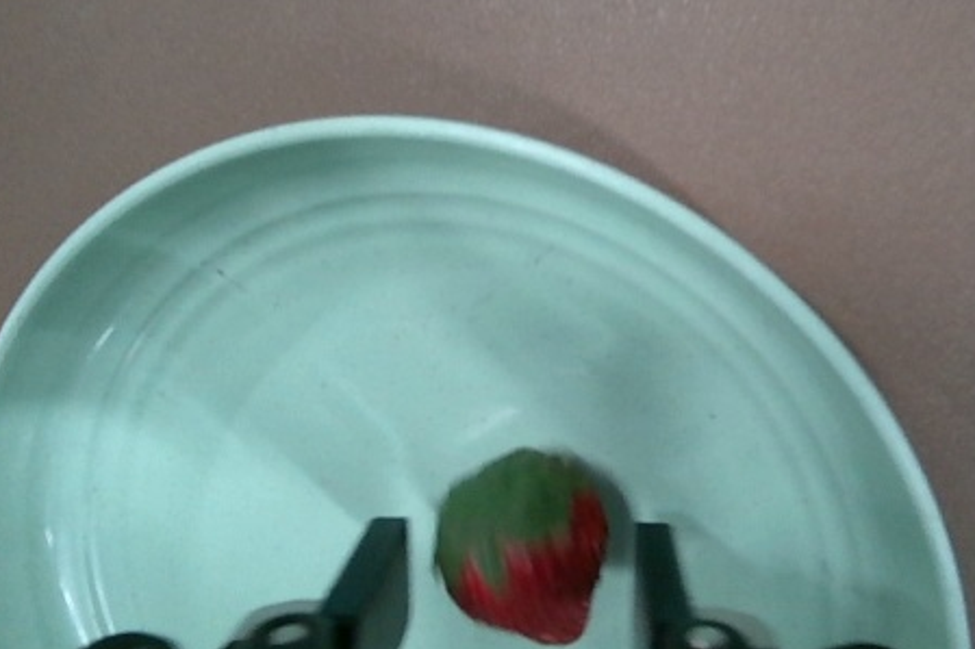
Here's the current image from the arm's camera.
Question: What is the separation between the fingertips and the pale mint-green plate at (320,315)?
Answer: approximately 6.9 cm

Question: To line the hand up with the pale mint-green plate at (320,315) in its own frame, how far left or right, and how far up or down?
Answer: 4.1 cm left and 5.4 cm up

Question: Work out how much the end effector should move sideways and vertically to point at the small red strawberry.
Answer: 0.2 cm right and 2.0 cm up

